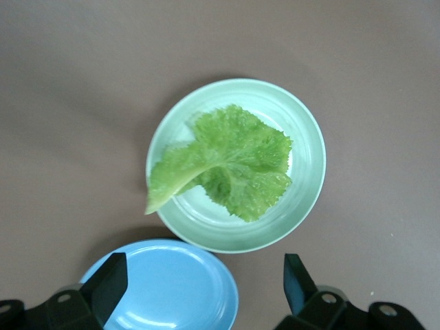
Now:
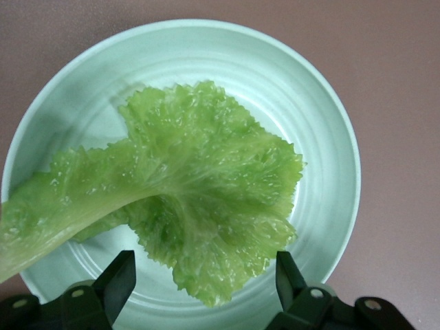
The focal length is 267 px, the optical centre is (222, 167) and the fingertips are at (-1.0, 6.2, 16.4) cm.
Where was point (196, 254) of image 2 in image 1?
[237, 194]
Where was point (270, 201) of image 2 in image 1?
[275, 164]
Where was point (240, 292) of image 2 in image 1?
[263, 215]
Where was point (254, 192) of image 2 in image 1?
[265, 160]
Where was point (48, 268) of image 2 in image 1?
[166, 209]
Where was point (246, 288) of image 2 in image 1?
[266, 213]
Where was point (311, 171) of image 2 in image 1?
[298, 144]
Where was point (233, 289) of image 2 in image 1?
[259, 214]
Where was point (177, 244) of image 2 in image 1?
[227, 193]
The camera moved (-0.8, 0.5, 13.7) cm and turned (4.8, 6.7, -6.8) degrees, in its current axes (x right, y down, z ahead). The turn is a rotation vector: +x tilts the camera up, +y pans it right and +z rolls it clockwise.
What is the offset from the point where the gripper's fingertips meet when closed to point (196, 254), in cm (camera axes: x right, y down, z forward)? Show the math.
Same point in image 1: (237, 194)
Lens distortion: small
With the camera's turn undone = (237, 194) rotated by (-4.8, -6.7, 6.8) degrees = (201, 217)
Shift in y = 217 - 254 = -37 px
Pixels from centre = 217 - 167 = 50 px
Depth = (focal length × move down - pixels from centre × move ahead) / shift = (267 × 0.5 - 50 × 13.7) / (-37) = (133.5 - 685) / (-37) = -551.5 / (-37) = 14.9 cm
Right of the camera = (x - centre x) × depth / focal length = (196 - 222) × 14.9 / 267 = -1.5 cm
Down from the camera = (y - centre y) × depth / focal length = (254 - 167) × 14.9 / 267 = 4.9 cm
From the fingertips = (right, down, depth) - fingertips = (-1.5, 4.9, 14.9) - (-1.0, 6.2, 16.4) = (-0.5, -1.3, -1.5) cm
Would closing now pinch that exact spot? maybe
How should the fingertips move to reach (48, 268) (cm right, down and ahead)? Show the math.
Same point in image 1: (166, 209)
Lens distortion: small
With the camera's turn undone = (166, 209) rotated by (-4.8, -6.7, 6.8) degrees = (125, 225)
Shift in x = 125 - 48 = 77 px
Pixels from centre = 125 - 222 = -97 px
Depth = (focal length × move right - pixels from centre × move ahead) / shift = (267 × (-0.8) - (-97) × 13.7) / 77 = (-213.6 - (-1328.9)) / 77 = 1115.3 / 77 = 14.5 cm
Right of the camera = (x - centre x) × depth / focal length = (48 - 222) × 14.5 / 267 = -9.4 cm
Down from the camera = (y - centre y) × depth / focal length = (268 - 167) × 14.5 / 267 = 5.5 cm
From the fingertips = (right, down, depth) - fingertips = (-9.4, 5.5, 14.5) - (-1.0, 6.2, 16.4) = (-8.4, -0.7, -1.9) cm
Would closing now pinch that exact spot? no
